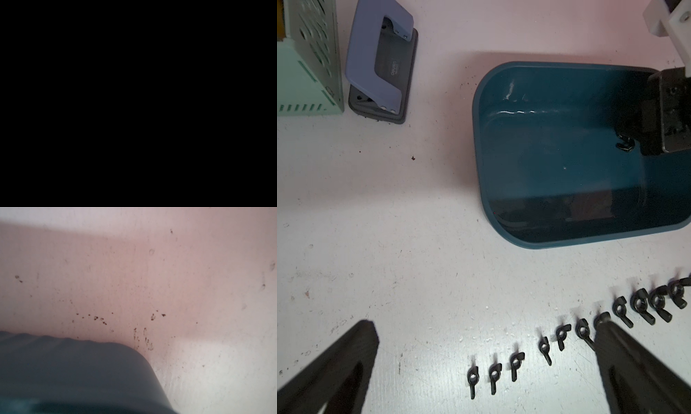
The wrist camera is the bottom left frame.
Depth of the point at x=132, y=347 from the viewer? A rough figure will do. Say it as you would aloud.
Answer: One hundred three millimetres
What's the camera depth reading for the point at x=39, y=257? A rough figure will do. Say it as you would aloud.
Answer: Eighty-one millimetres
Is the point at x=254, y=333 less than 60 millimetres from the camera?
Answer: No
